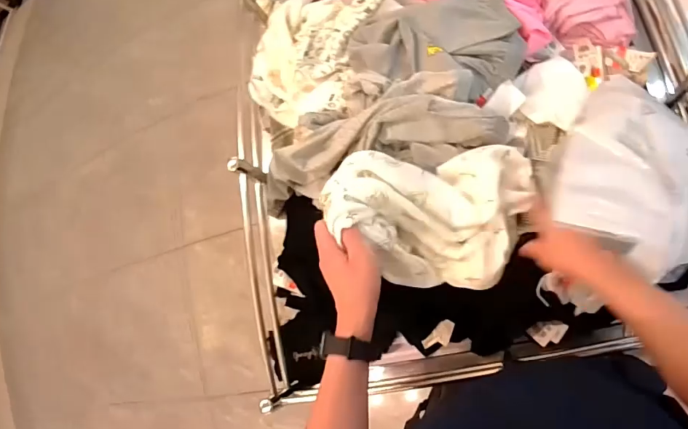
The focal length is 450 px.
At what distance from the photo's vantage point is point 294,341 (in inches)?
28.70

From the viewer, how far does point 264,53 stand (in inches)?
30.76

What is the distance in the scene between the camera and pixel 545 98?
0.630 meters

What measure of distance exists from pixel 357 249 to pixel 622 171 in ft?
0.975

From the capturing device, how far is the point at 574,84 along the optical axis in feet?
2.032

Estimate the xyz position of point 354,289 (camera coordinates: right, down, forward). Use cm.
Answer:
(1.1, 8.2, 48.7)

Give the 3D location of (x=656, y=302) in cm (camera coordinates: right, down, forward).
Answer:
(30.3, 8.1, 35.5)

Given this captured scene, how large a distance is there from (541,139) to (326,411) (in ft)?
1.605

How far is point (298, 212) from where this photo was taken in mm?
777

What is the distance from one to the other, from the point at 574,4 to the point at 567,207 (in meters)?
0.490

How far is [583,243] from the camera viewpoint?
0.468m

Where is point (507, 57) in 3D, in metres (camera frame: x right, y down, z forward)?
(0.226, -0.238, 0.599)

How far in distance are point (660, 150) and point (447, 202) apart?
283 mm

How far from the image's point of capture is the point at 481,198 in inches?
22.70

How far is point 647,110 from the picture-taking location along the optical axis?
1.508 ft

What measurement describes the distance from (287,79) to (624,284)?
0.602 meters

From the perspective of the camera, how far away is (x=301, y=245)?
0.748 m
